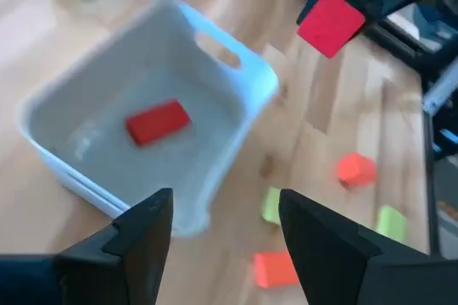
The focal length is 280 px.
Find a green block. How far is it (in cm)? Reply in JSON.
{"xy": [392, 219], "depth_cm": 34.0}
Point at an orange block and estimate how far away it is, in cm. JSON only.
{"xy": [273, 263], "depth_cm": 25.9}
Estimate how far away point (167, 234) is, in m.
0.094
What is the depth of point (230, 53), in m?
0.382
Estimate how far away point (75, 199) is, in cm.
23.8
